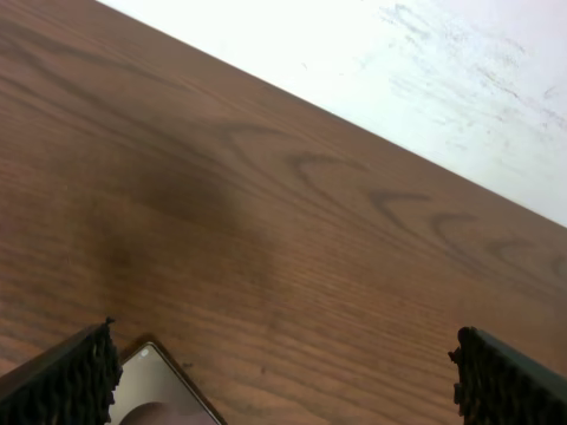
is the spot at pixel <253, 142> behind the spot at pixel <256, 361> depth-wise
Yep
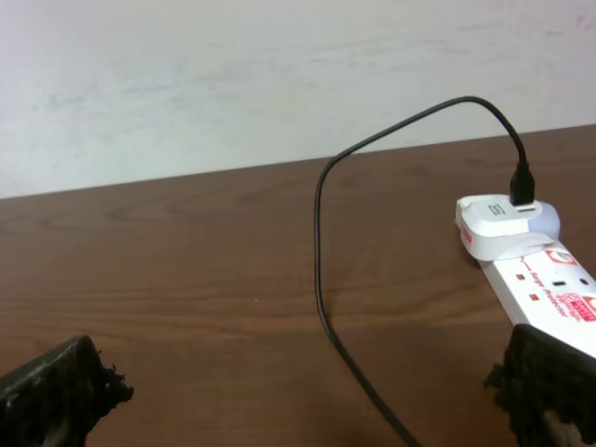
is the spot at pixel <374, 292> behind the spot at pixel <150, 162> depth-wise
Nope
